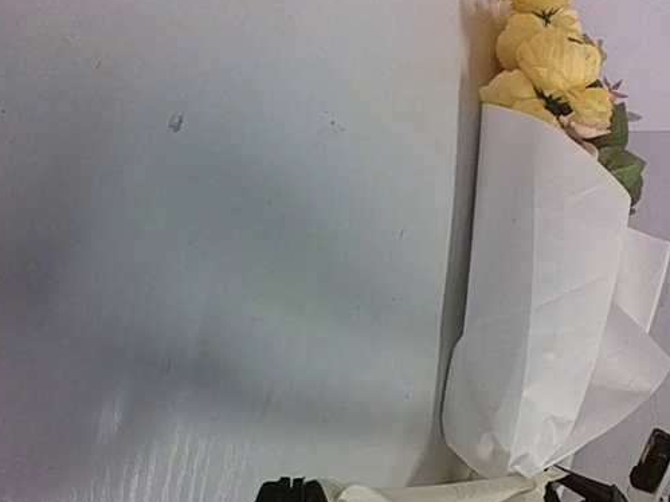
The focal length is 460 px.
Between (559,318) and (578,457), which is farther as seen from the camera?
(578,457)

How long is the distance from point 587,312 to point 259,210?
0.177 meters

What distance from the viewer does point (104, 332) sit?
10.1cm

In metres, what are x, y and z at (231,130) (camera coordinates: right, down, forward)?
(-0.029, -0.035, 0.127)

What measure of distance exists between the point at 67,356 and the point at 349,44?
0.143 m

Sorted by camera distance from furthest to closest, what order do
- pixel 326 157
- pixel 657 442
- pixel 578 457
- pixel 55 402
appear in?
pixel 578 457 > pixel 657 442 > pixel 326 157 > pixel 55 402

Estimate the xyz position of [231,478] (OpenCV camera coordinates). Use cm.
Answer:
(-3.2, 7.3, 13.2)

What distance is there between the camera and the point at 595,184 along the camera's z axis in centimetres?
20.7

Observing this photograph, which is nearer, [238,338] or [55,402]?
[55,402]

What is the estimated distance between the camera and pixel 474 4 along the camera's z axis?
0.831ft

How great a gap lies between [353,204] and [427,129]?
0.219 ft

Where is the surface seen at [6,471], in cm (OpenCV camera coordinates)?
(-7.7, 5.3, 8.0)

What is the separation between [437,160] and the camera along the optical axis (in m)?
0.214

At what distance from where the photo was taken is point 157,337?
11.2cm

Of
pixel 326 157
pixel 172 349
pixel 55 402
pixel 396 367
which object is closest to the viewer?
pixel 55 402

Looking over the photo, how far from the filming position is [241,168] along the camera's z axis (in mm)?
130

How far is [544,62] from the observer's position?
0.704 feet

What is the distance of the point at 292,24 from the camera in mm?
141

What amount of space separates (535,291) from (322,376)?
0.366 feet

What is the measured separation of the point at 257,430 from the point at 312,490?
0.060m

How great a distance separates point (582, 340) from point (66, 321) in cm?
22.8

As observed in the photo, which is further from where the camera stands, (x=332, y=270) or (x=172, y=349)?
(x=332, y=270)

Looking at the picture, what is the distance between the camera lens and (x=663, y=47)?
1.635 feet
